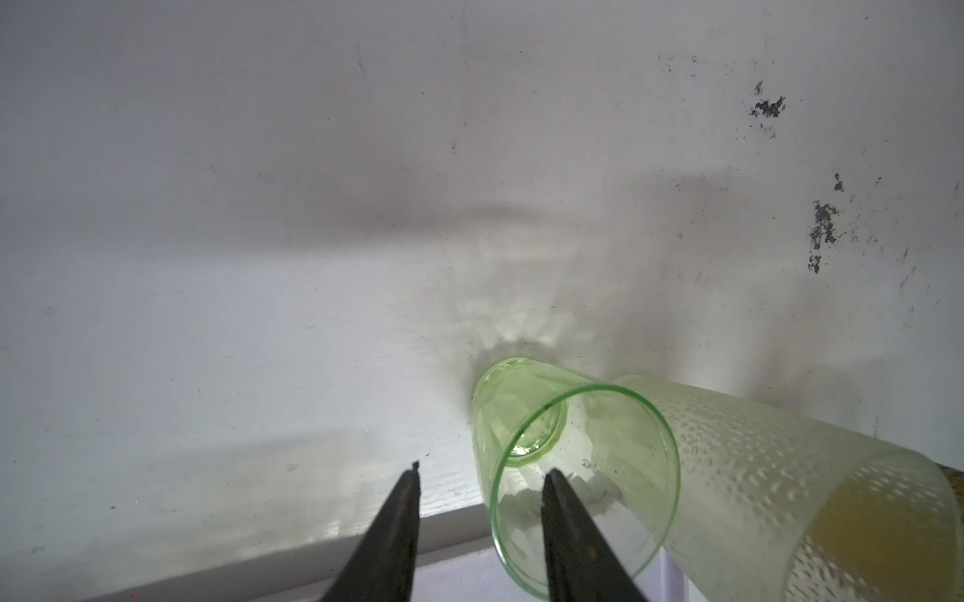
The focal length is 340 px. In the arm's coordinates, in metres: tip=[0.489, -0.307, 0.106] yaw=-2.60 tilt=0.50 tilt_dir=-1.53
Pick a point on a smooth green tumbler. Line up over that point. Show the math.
Smooth green tumbler: pixel (560, 433)
Going straight down, the gripper lands at: (434, 391)
Gap right in the picture: about 0.072 m
Gap up in the picture: about -0.029 m
Picture right, in the arm's axes = (cos(yaw), sin(yaw)) = (cos(-2.60), sin(-2.60)) = (-0.857, -0.516)
Picture up, in the arm's axes = (-sin(yaw), cos(yaw)) = (0.516, -0.857)
Move = gap right * picture right + gap up * picture up = 0.072 * (-0.857, -0.516) + (-0.029) * (0.516, -0.857) = (-0.077, -0.012) m
Target = tip + move = (0.489, -0.307) + (-0.077, -0.012) = (0.412, -0.319) m
Length of the move = sqrt((-0.077)^2 + (-0.012)^2) = 0.078 m
Already lined up (within 0.02 m)? 0.078 >= 0.02, so no
